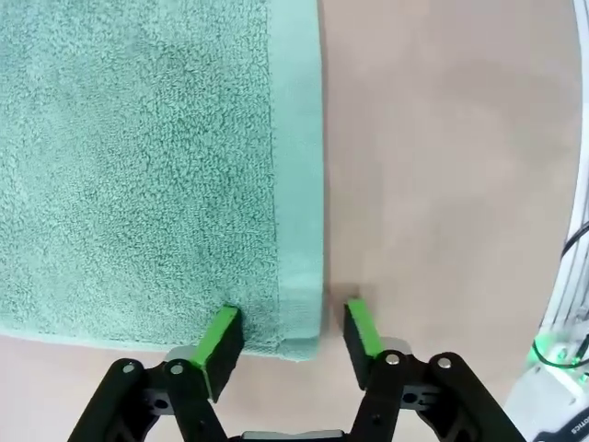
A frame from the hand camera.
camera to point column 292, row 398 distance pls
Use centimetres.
Approx. 16.7 centimetres.
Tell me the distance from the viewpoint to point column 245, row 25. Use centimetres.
Approx. 11.2 centimetres.
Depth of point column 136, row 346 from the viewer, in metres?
Approx. 0.152 metres.
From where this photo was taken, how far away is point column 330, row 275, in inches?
Approx. 5.7 inches.
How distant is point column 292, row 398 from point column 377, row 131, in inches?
Approx. 5.6 inches.
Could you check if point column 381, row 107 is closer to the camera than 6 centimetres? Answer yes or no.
No.
